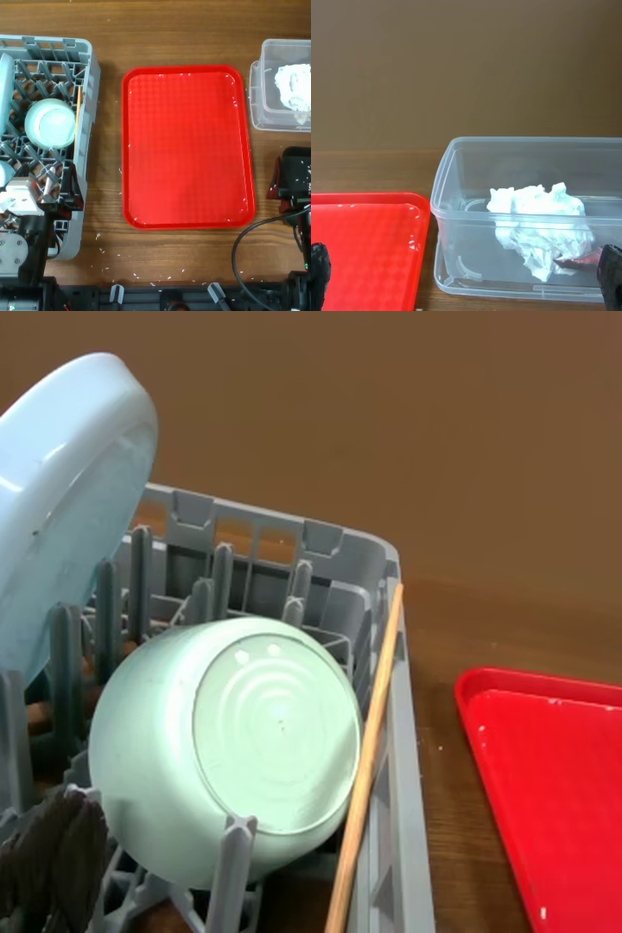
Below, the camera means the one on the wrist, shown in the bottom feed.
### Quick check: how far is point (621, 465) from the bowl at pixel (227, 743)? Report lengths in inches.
Approx. 21.4 in

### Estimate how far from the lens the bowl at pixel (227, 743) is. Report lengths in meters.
Approx. 0.210 m

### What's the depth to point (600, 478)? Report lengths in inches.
Approx. 22.3 in

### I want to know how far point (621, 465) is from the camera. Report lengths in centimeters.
Approx. 55.9 cm

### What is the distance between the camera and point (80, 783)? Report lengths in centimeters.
Approx. 26.7 cm

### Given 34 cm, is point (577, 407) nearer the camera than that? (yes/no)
No

